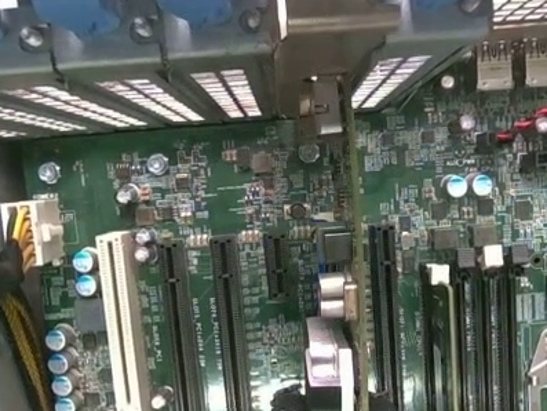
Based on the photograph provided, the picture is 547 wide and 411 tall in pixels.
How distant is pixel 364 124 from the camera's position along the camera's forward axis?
0.696 feet

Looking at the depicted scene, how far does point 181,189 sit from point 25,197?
6.5 cm

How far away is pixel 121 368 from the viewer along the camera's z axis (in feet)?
0.674

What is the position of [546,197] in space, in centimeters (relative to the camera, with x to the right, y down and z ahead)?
(10.9, -0.3, 21.0)

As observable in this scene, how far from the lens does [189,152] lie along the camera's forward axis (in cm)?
21.5

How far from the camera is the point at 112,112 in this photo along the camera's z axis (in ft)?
0.542

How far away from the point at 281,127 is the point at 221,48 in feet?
0.355

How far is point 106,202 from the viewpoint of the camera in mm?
216

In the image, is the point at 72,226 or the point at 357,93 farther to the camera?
the point at 72,226

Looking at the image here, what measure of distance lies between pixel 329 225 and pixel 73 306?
10.6 cm

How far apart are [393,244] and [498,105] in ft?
0.223

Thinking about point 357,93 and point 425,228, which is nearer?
point 357,93

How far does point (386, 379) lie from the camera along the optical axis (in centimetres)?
21.1

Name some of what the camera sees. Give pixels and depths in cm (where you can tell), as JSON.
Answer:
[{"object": "gpu", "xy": [334, 384]}, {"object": "motherboard", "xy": [212, 204], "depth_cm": 21.5}]

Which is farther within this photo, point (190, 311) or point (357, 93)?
point (190, 311)

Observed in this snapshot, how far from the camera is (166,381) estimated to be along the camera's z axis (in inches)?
8.55

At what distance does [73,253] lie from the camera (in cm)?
21.7

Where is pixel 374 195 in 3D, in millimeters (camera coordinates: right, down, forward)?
(40, -4, 213)
